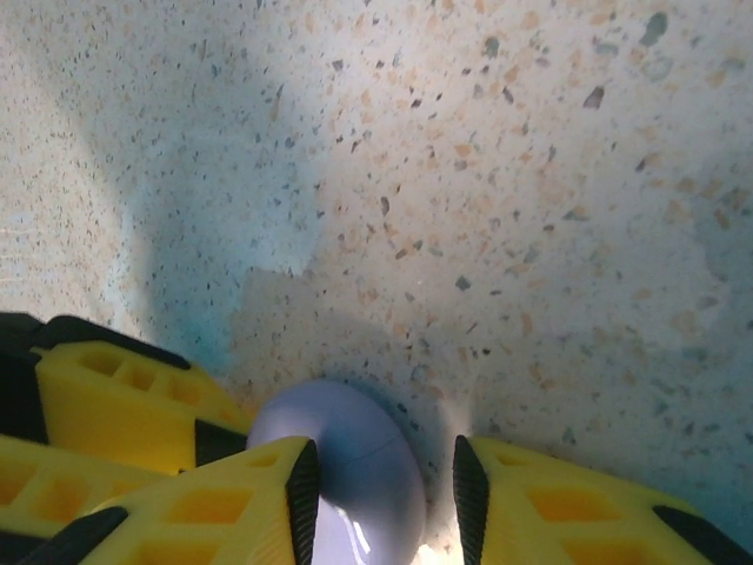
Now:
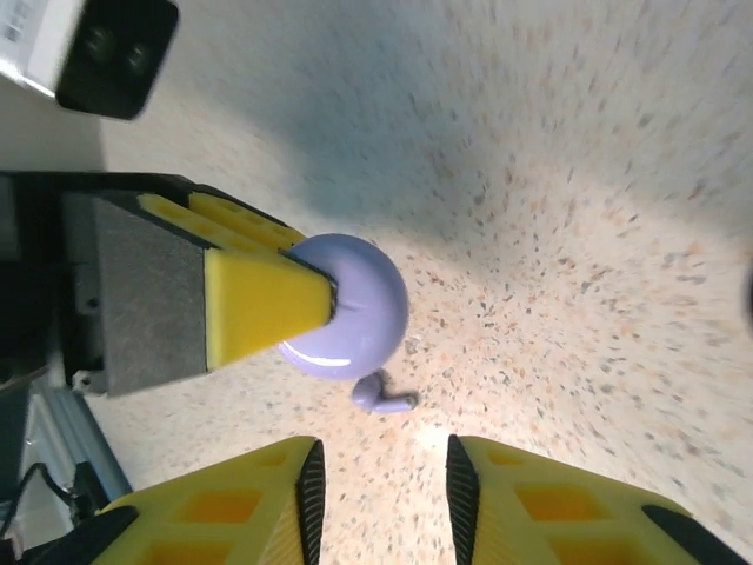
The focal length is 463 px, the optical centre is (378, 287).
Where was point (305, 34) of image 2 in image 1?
out of view
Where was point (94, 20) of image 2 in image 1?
out of view
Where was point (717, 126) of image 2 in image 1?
out of view
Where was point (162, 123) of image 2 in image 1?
[21, 59]
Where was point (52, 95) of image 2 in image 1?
out of view
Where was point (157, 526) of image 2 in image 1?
on the gripper
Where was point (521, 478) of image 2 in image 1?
on the gripper
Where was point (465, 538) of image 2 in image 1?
on the gripper
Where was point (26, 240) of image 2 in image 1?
out of view
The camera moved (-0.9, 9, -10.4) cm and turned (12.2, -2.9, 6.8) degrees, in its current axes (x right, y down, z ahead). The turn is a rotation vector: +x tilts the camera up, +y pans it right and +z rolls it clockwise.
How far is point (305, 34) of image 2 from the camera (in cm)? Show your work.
In image 1: out of view, so can't triangulate
Estimated depth ≈ 25.7 cm
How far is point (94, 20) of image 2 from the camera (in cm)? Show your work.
In image 1: out of view, so can't triangulate
Estimated depth ≈ 12.4 cm
